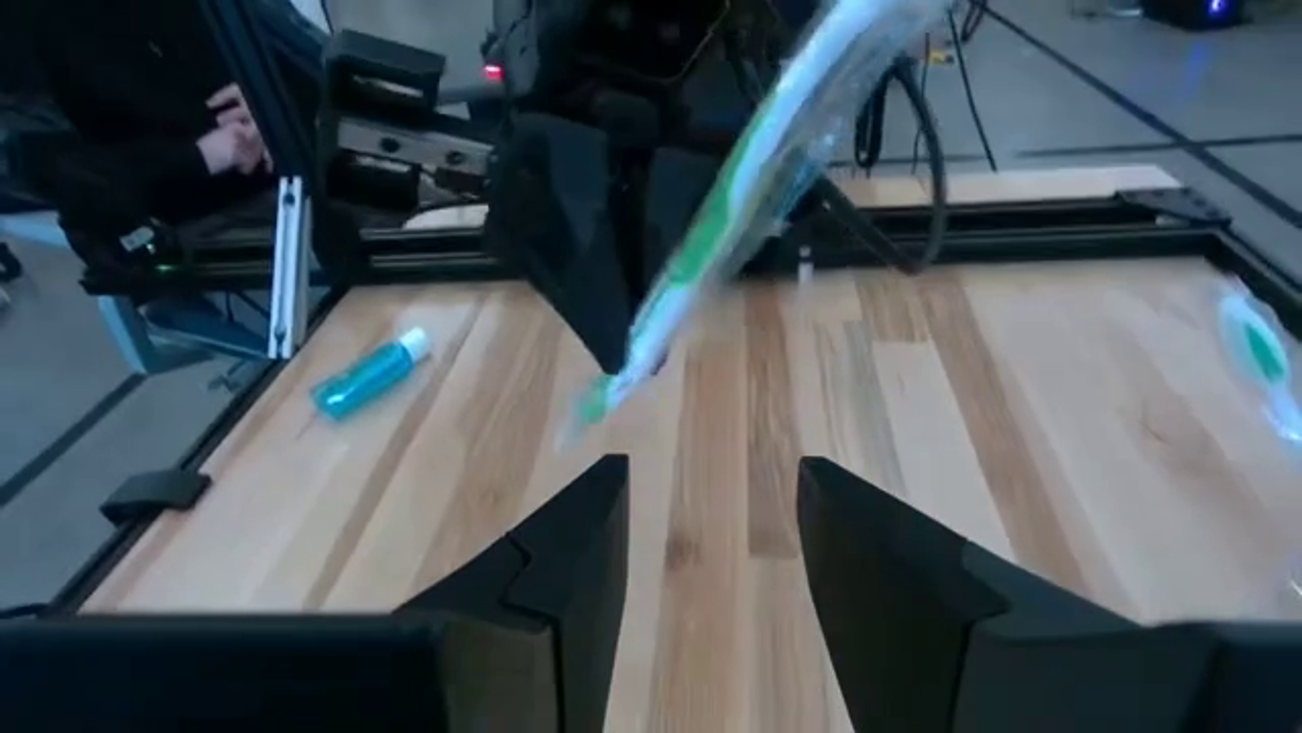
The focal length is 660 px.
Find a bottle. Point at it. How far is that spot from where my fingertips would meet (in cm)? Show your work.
Where the fingertips would meet: pixel (715, 480), depth ≈ 10.9 cm
Bottle: pixel (387, 365), depth ≈ 48.4 cm
Ahead = object depth - fingertip depth = 48.4 - 10.9 = 37.5 cm
Right of the fingertips ≈ -20.5 cm
Down from the fingertips ≈ -2.1 cm
Straight-line distance = √(ahead² + right² + down²) = √(37.5² + (-20.5)² + (-2.1)²) = 42.8 cm
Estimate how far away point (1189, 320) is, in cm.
45.6
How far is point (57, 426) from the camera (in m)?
1.853
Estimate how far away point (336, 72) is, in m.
0.185
